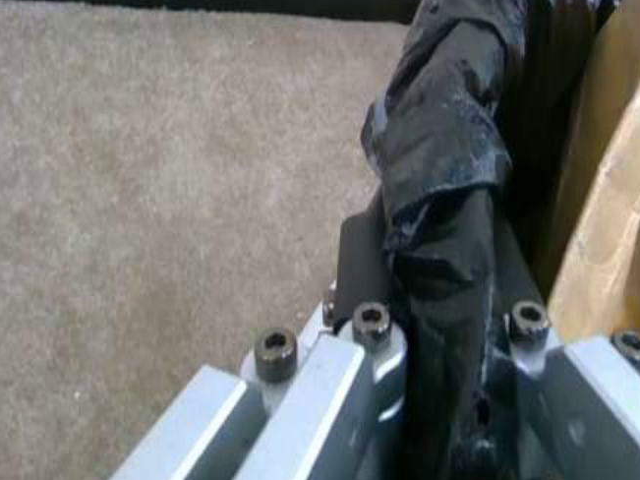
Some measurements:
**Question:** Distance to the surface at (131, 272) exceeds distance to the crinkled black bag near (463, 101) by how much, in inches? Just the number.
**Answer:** 15.6

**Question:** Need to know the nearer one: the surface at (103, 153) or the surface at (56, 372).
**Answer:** surface at (56, 372)

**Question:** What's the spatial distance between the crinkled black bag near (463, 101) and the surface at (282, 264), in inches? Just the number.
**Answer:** 18.3

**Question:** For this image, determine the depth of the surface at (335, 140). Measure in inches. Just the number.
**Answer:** 27.1

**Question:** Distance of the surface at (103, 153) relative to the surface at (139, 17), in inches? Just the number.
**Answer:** 7.7

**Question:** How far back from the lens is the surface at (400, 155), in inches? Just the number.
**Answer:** 4.2

